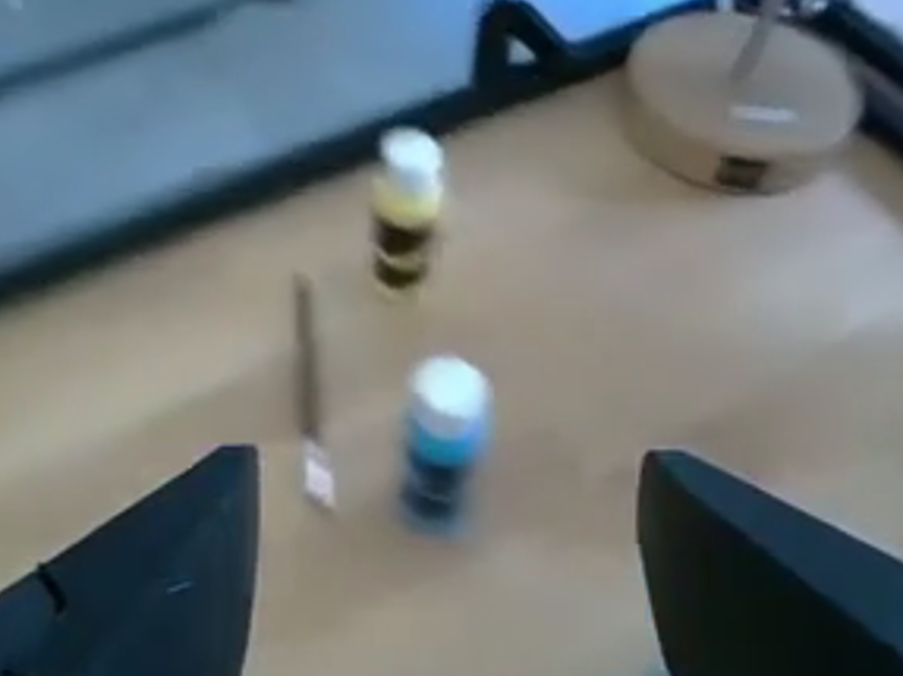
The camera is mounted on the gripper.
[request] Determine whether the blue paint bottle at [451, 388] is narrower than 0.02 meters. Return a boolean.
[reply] false
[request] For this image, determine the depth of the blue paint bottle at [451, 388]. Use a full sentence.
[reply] In camera coordinates, the blue paint bottle at [451, 388] has a depth of 0.408 meters.
